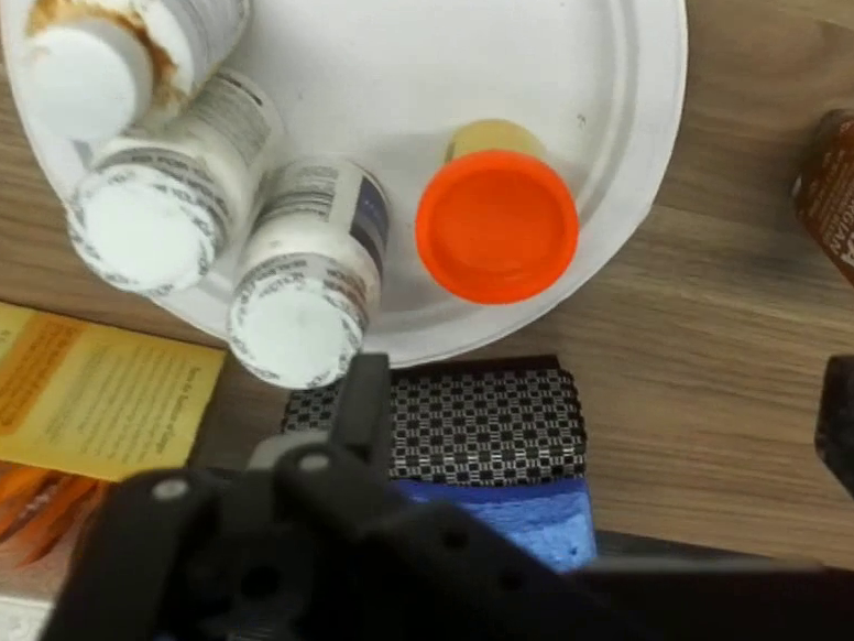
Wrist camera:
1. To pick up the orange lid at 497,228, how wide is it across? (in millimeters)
~51 mm
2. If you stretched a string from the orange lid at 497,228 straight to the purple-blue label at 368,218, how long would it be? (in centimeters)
~4.7 cm
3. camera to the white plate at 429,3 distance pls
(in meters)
~0.267 m
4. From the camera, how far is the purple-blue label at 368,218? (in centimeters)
~27.0 cm
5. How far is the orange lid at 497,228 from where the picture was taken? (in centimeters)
~24.9 cm
